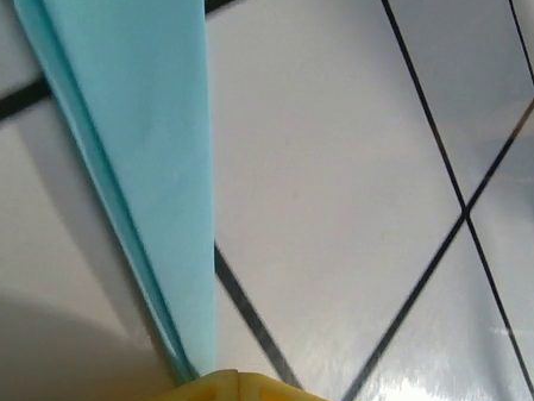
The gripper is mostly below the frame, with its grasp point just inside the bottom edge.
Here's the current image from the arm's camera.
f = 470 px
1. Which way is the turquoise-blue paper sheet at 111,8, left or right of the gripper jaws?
left
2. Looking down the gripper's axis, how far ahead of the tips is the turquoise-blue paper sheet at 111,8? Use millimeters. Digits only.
26
